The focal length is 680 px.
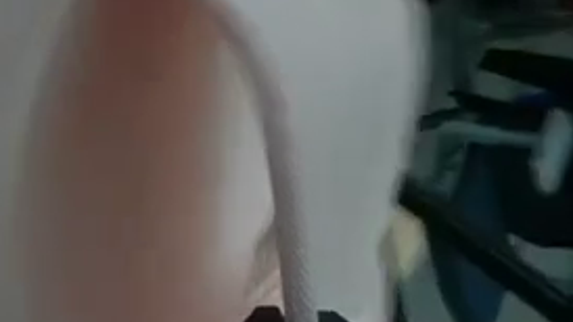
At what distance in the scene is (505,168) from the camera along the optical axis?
2.059 metres

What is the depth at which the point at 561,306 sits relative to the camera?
0.544m

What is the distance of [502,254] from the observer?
0.550 meters

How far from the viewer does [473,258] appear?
1.826ft

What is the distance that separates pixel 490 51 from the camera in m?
2.251

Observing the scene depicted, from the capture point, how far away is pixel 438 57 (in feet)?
7.852

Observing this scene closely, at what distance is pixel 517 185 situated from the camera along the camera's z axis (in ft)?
6.803

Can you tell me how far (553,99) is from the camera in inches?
80.22

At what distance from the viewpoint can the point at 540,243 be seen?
2.141m

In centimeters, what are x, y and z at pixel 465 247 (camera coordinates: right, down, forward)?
(14.4, 7.1, 55.7)
